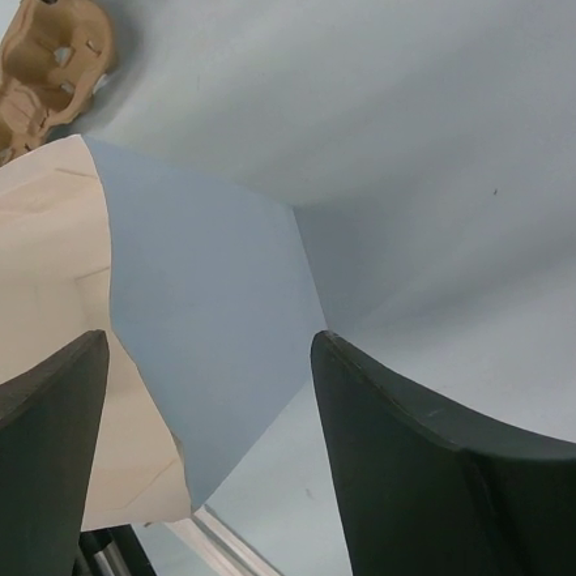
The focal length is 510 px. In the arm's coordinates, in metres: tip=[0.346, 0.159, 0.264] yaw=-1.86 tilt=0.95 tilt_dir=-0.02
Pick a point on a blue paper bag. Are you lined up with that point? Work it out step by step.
Blue paper bag: pixel (192, 306)
Spot straight below the gripper: (322, 309)
Error right in the picture ≈ -0.016 m
Error up in the picture ≈ 0.010 m
Picture right, in the arm's axes = (cos(yaw), sin(yaw)) = (cos(-1.86), sin(-1.86)) = (-0.285, -0.958)
Picture up, in the arm's axes = (-sin(yaw), cos(yaw)) = (0.958, -0.285)
Move = error right × picture right + error up × picture up = -0.016 × (-0.285, -0.958) + 0.010 × (0.958, -0.285) = (0.014, 0.012) m
Goal = tip + move = (0.346, 0.159) + (0.014, 0.012) = (0.360, 0.171) m
Distance to move = √(0.014² + 0.012²) = 0.018 m
Lined up (within 0.02 m)? 0.018 < 0.02, so yes
